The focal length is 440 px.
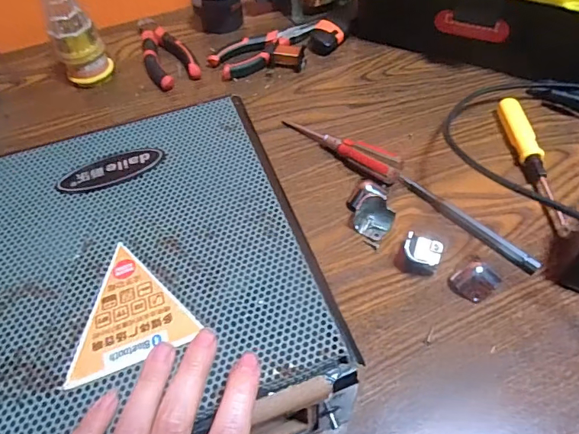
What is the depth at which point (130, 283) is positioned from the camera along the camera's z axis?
0.802ft

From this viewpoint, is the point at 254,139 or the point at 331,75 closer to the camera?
the point at 254,139

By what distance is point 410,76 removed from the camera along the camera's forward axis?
0.49 metres

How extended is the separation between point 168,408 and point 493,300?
0.25 metres

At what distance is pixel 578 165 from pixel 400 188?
0.552 feet

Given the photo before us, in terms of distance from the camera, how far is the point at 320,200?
0.40m

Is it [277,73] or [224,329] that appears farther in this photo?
[277,73]

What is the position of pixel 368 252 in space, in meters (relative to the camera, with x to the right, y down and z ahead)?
(0.066, 0.029, 0.363)

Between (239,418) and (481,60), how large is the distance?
18.26 inches

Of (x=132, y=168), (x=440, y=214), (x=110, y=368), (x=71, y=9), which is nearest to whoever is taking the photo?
(x=110, y=368)

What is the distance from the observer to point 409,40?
507mm

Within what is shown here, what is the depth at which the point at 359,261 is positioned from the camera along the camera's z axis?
14.12 inches

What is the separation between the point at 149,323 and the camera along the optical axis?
0.751 feet

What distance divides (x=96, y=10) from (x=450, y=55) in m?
0.48

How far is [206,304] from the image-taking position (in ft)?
0.76

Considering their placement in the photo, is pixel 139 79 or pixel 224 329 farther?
pixel 139 79

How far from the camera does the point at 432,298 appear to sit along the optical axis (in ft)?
1.10

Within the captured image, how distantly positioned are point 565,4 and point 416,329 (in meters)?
0.33

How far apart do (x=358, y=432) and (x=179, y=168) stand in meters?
0.21

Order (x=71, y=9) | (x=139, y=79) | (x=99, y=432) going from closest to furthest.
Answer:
(x=99, y=432) < (x=71, y=9) < (x=139, y=79)

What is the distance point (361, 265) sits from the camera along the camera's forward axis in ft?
1.17

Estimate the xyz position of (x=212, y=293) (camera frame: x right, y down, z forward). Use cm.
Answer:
(-4.1, 4.1, 23.5)

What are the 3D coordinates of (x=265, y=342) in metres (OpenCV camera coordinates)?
(-0.011, 0.061, 0.216)
